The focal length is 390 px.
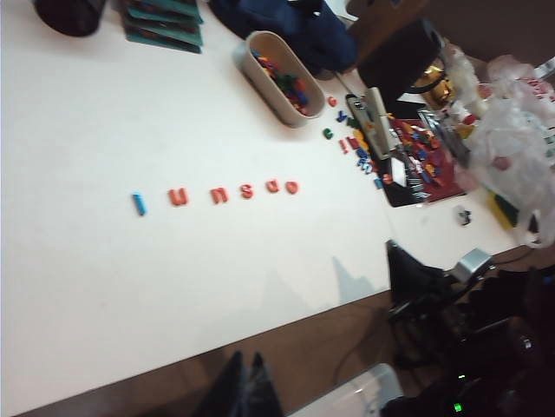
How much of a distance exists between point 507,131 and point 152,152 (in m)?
0.927

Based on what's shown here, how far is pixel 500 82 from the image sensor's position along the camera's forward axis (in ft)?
4.229

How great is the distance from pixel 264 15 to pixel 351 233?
0.444 m

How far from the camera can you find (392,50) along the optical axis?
93.4 centimetres

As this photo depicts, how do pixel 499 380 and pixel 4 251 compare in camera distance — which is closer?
pixel 4 251

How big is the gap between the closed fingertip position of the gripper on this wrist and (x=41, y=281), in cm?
40.5

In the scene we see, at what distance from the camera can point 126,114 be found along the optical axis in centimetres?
55.4

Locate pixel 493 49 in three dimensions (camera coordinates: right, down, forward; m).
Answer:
(0.676, -0.516, 1.280)

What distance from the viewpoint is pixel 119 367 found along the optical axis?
42.5 cm

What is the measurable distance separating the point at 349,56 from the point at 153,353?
691 millimetres

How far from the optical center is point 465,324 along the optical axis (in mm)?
521

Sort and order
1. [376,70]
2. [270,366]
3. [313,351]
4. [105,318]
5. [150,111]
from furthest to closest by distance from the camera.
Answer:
[313,351]
[270,366]
[376,70]
[150,111]
[105,318]

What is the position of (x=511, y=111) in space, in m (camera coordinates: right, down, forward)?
(0.611, -0.264, 1.069)

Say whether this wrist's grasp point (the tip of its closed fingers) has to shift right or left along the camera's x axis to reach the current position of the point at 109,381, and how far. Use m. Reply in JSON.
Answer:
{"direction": "left", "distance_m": 0.175}

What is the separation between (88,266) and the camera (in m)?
0.447

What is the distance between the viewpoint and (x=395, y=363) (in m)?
1.736

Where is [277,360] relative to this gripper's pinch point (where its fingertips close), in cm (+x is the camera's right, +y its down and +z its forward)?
(-1.6, 49.7, 130.9)

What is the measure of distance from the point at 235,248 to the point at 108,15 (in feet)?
1.336

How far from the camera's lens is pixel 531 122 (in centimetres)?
109.9

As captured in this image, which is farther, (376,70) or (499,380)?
(376,70)

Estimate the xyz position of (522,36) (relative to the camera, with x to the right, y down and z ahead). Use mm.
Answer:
(750, -545, 1245)

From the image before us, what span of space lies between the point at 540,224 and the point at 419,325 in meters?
0.771

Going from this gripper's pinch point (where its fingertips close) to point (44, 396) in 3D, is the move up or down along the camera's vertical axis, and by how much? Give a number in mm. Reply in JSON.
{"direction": "down", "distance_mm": 141}

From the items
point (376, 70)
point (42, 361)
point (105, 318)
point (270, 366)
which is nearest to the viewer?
point (42, 361)

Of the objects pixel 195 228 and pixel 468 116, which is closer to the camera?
pixel 195 228

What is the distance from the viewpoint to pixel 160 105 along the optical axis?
59.5 cm

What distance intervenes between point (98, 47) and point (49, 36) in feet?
0.203
